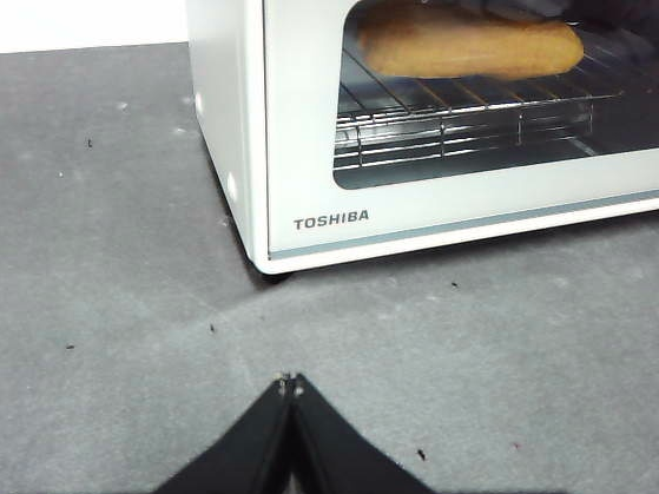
**Question:** The oven, left or right of the fingertips, and how much? Roughly is fine.
**Answer:** About 12 cm to the right, I think.

**Question:** Report the distance the oven lies ahead of the fingertips along the gripper's heading. Roughly is fine.
**Answer:** About 19 cm.

